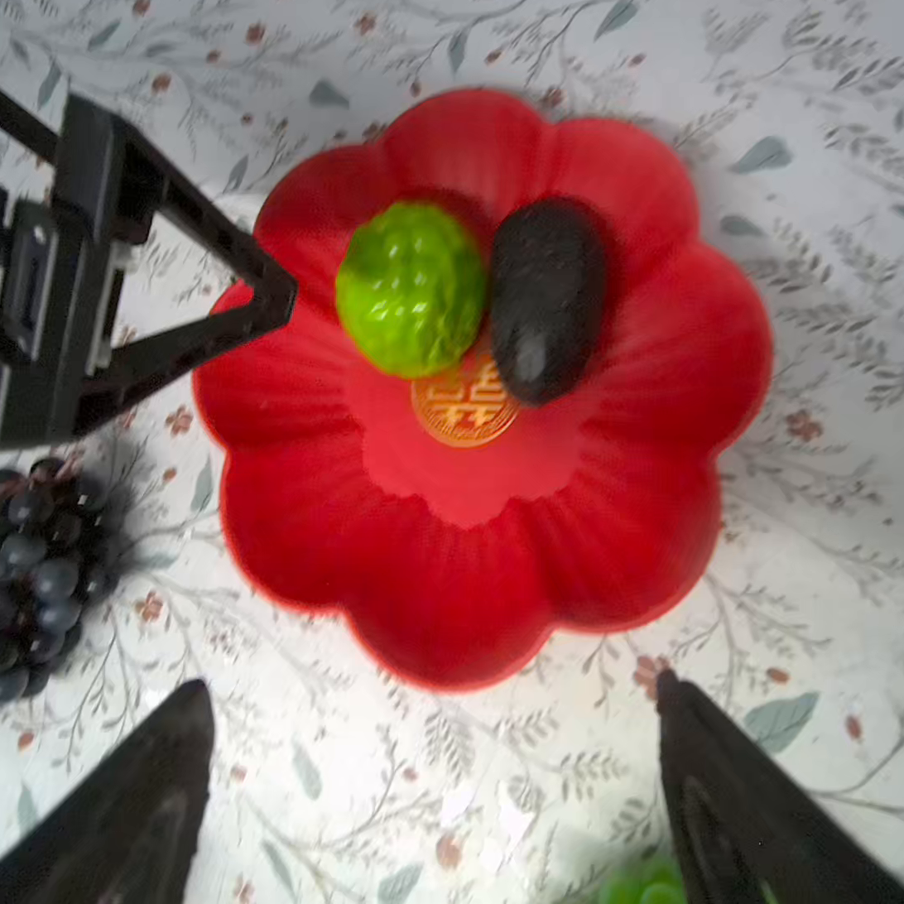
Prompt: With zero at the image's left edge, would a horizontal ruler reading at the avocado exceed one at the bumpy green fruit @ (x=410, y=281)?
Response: Yes

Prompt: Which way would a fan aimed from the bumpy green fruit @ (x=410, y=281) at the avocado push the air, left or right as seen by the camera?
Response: Right

